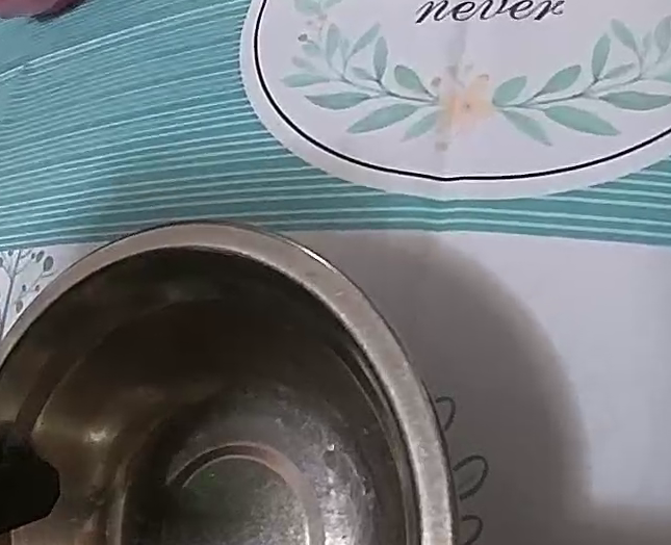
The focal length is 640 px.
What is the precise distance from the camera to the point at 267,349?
6.45 inches

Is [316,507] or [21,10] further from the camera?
[21,10]

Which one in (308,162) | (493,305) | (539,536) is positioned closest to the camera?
(539,536)

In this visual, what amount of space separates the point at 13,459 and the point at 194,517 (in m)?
0.058

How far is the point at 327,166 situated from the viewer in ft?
0.685

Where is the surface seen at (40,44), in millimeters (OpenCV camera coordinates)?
(-173, -141, 330)

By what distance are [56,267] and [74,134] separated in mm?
69

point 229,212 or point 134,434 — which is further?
point 229,212

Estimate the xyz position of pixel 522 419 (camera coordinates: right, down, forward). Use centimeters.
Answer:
(4.8, 3.7, 15.4)

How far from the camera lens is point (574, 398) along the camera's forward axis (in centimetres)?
15.1

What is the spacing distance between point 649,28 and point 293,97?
12.6 cm

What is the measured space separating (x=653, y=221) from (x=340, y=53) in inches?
5.02

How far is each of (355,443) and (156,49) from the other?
0.211 m

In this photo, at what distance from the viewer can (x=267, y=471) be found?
0.552 ft

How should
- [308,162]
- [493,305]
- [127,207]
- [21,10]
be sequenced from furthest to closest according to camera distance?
[21,10] → [127,207] → [308,162] → [493,305]

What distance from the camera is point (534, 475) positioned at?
0.148m

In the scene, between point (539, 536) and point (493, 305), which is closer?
point (539, 536)

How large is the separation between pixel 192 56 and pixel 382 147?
11.0cm

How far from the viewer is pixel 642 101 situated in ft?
0.583

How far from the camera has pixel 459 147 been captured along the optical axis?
0.193m

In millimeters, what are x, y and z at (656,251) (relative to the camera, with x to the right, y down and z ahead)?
(86, -9, 158)

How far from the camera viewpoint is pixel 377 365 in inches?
4.74

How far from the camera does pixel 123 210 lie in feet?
0.786
